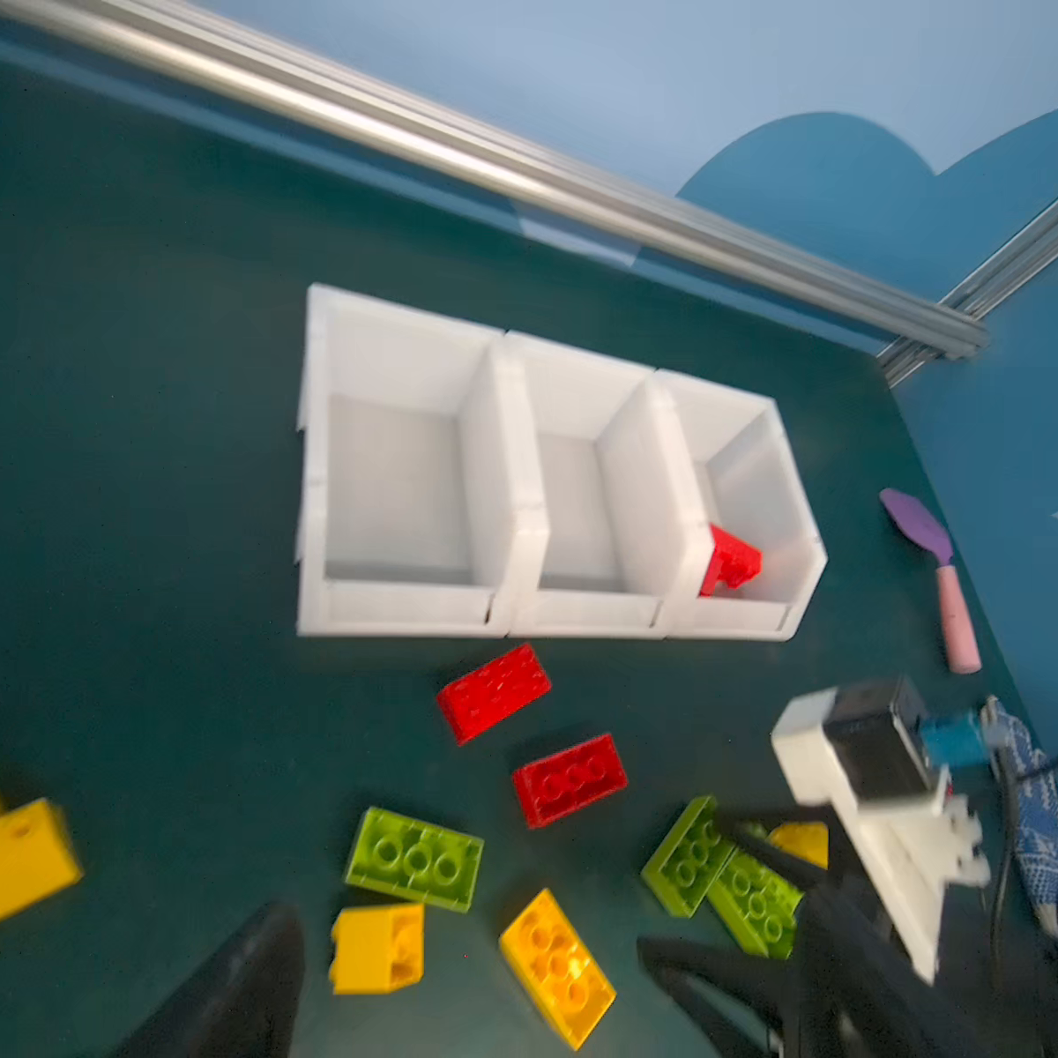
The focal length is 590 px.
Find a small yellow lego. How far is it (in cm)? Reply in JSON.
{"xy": [379, 935], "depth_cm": 27.7}
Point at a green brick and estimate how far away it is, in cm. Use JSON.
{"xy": [414, 861], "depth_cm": 30.8}
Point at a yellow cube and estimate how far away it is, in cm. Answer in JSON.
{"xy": [9, 861], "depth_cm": 23.3}
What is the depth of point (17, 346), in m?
0.33
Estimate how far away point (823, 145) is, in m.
0.54
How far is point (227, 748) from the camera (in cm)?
30.2
